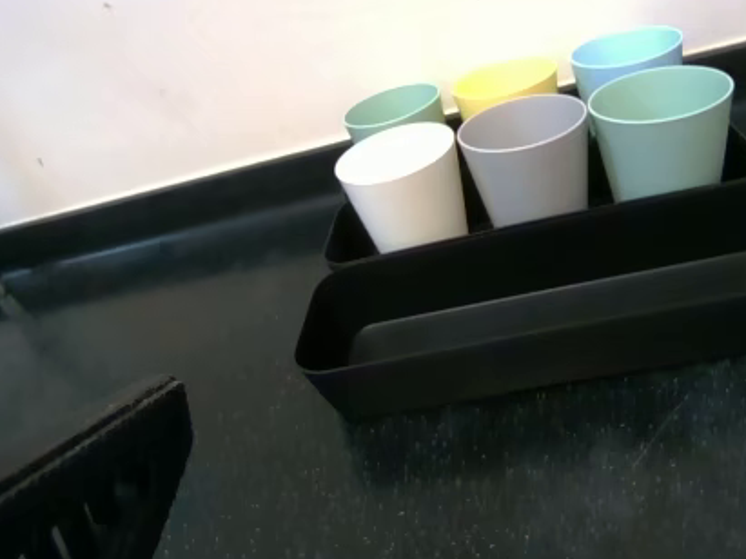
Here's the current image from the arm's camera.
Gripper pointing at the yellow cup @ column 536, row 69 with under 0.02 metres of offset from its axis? No
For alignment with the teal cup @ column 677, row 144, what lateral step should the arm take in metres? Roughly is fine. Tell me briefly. Just about 0.11 metres right.
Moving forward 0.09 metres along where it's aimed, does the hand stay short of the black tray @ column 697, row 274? Yes
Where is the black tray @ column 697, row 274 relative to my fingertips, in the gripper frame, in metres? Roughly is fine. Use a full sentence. It's 0.13 metres right, 0.08 metres down and 0.22 metres forward in the gripper's frame.
